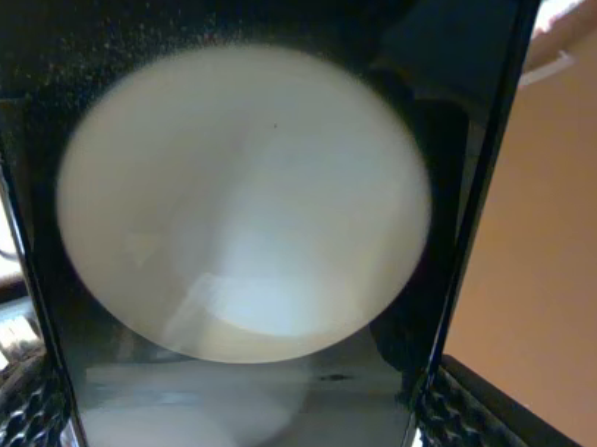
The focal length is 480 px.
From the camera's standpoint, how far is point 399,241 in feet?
0.259

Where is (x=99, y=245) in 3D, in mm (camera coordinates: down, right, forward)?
(3, -32, 73)

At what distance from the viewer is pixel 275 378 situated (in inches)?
3.56

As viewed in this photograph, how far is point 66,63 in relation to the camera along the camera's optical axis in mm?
61

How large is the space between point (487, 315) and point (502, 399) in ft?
2.825

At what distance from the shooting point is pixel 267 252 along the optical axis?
7.7cm

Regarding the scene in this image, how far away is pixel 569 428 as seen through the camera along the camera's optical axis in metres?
0.831

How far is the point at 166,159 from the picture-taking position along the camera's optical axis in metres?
0.068

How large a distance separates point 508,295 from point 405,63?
864 millimetres

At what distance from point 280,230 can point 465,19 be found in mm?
39

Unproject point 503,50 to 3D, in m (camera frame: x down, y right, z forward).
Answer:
(-0.023, 0.027, 0.066)

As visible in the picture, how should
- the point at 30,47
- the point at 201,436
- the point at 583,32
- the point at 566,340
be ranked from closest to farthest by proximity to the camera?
1. the point at 30,47
2. the point at 201,436
3. the point at 583,32
4. the point at 566,340

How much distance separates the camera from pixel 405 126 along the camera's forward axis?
7.0 centimetres

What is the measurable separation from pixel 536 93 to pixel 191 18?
2.711 ft

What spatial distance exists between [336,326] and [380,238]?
0.018 m

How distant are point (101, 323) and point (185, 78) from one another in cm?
4.5

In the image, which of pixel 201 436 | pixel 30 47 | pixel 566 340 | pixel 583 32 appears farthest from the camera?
pixel 566 340

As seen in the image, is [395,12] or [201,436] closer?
[395,12]

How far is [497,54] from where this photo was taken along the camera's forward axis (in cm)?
6.6

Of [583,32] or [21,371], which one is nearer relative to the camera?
[21,371]

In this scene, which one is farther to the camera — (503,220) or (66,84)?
(503,220)

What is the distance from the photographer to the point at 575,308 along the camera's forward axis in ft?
2.612

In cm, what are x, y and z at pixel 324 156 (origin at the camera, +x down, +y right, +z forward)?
(-1.0, 0.4, 7.1)
